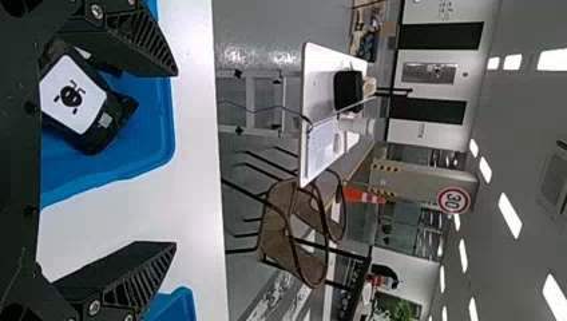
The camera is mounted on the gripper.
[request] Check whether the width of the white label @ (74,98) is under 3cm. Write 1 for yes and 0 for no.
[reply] 0
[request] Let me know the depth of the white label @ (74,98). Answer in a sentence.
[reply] The white label @ (74,98) appears at a camera distance of 29.5cm.
